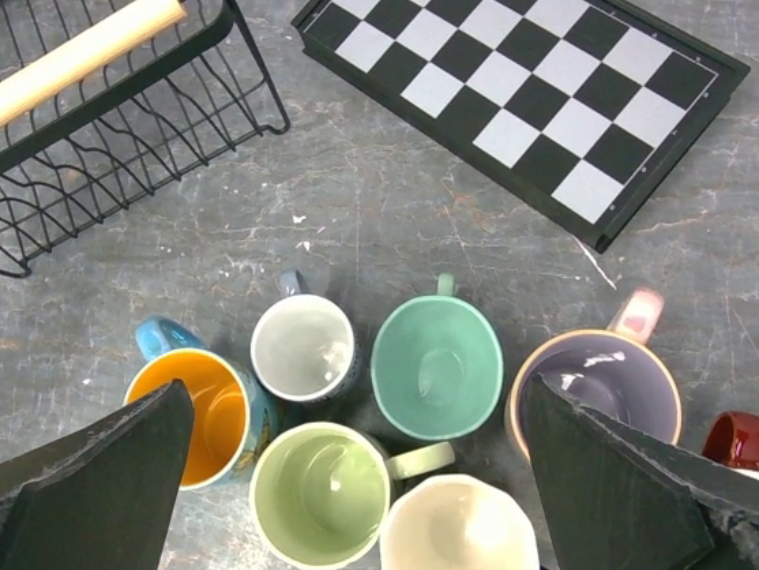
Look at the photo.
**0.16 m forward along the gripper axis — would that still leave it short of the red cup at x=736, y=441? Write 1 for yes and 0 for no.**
0

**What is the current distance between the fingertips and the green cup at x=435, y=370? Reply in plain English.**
About 0.296 m.

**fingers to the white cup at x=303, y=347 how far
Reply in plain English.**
Estimated at 0.264 m.

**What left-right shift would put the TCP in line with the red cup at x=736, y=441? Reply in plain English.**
Just about 0.214 m to the right.

